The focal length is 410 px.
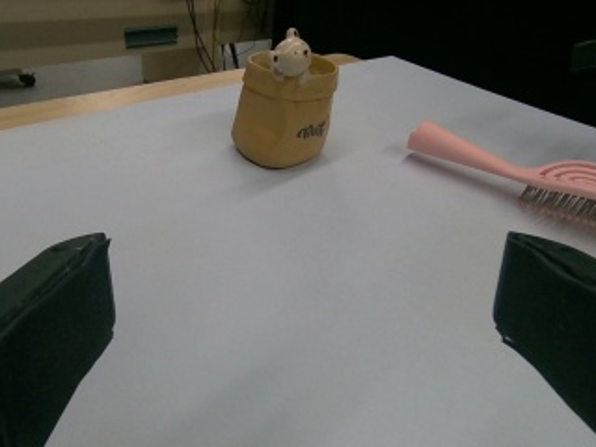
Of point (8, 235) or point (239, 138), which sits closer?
point (8, 235)

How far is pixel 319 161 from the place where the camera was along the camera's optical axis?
0.37 m

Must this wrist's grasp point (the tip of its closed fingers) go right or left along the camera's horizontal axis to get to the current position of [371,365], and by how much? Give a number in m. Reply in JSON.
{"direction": "right", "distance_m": 0.037}

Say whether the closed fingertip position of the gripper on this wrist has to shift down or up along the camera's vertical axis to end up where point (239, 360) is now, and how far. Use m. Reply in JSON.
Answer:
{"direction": "down", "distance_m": 0.058}

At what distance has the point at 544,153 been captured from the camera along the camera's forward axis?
0.46m

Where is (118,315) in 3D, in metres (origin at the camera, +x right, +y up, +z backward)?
(-0.092, -0.047, -0.199)

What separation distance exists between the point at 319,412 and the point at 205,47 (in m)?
1.69

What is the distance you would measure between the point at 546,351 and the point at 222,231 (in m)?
0.21

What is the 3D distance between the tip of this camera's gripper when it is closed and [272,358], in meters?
0.10

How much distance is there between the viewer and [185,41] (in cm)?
154.4

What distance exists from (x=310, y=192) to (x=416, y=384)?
165 mm

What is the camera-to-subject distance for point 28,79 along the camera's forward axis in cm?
173.6

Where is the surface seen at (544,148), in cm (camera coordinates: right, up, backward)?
(26.9, 8.3, -46.7)

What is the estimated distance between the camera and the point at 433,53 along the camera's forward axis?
1.30 meters

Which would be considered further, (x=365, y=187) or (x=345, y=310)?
(x=365, y=187)

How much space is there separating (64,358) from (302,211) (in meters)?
0.24

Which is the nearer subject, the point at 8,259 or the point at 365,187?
the point at 8,259

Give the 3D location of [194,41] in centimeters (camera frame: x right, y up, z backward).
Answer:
(-41.2, 72.2, -157.1)

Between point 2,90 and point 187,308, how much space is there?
2010mm

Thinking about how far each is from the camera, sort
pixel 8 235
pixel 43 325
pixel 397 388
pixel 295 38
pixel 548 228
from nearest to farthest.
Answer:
pixel 43 325, pixel 397 388, pixel 8 235, pixel 295 38, pixel 548 228

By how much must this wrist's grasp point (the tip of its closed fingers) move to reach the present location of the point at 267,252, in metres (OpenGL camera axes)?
(-0.019, -0.011, -0.143)

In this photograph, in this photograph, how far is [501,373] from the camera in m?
0.22

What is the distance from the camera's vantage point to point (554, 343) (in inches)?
3.09

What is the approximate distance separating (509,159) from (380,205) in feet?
0.63

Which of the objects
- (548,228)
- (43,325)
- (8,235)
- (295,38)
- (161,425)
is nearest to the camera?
(43,325)

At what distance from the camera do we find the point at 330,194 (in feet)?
1.06

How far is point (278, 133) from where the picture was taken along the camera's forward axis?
31.9cm
